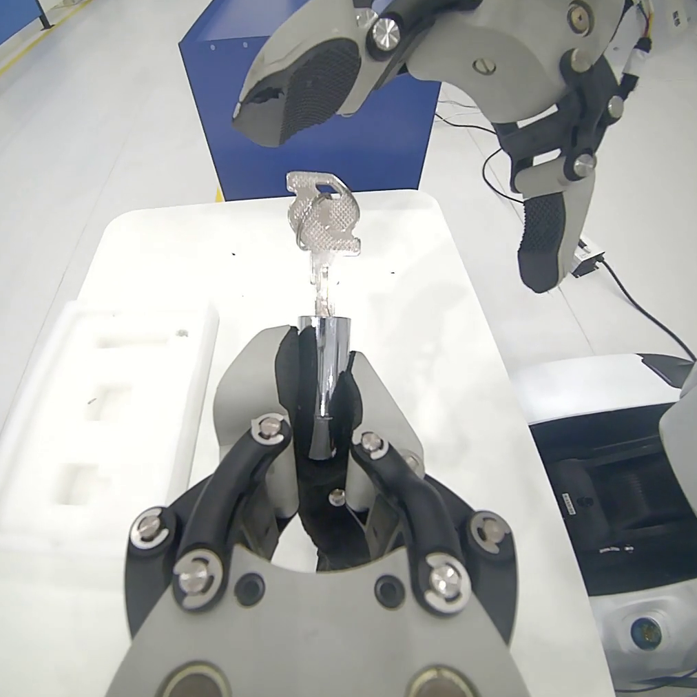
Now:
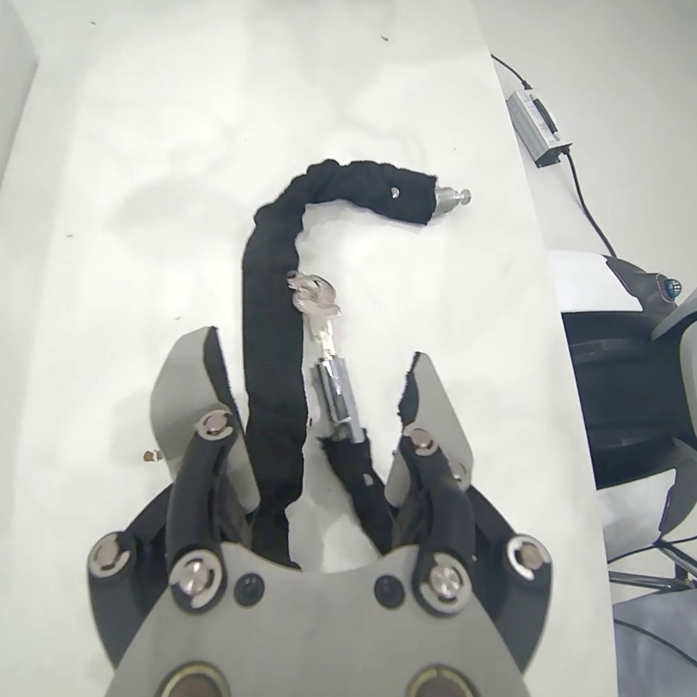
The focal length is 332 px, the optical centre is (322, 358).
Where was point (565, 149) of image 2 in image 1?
[599, 258]
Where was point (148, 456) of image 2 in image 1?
hidden
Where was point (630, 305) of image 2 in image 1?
[669, 397]
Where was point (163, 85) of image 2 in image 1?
[277, 322]
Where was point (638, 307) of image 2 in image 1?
[677, 397]
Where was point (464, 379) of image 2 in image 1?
[453, 470]
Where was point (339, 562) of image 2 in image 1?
hidden
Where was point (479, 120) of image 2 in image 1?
[455, 306]
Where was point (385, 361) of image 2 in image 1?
hidden
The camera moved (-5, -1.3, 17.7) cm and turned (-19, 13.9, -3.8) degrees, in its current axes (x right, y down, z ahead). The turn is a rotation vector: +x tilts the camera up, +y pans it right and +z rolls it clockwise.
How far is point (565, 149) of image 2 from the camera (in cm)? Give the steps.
In image 1: (599, 258)
Lens distortion: too large to triangulate
Estimated depth ≈ 113.8 cm
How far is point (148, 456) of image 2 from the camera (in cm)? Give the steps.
In image 1: hidden, so can't triangulate
Estimated depth ≈ 17.1 cm
